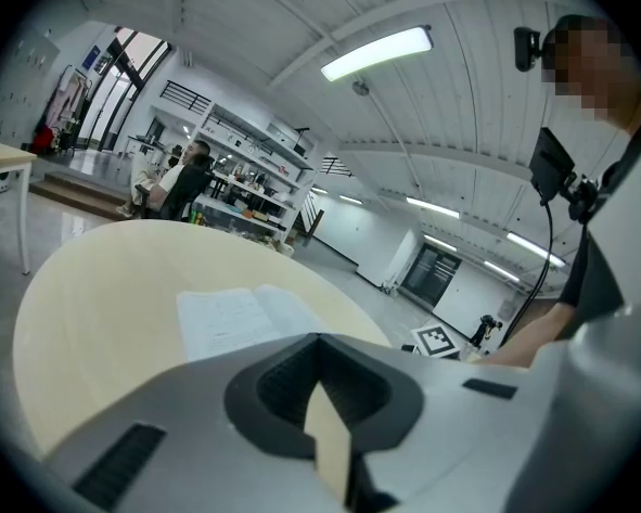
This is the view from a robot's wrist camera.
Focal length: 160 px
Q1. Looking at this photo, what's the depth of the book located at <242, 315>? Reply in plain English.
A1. I'd estimate 1.1 ft.

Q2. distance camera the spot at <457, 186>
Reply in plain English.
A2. The depth is 7.8 ft.

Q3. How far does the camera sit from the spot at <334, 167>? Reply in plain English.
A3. 17.3 ft, roughly.

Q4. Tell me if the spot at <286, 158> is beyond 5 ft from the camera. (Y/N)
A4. Y

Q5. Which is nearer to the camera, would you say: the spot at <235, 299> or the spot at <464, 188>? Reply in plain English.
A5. Pretty sure it's the spot at <235, 299>.

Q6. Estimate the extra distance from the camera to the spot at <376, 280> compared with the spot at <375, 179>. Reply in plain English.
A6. The spot at <376, 280> is 3.4 ft farther back.

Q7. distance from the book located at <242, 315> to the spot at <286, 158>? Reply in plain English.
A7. Straight line: 10.3 ft.

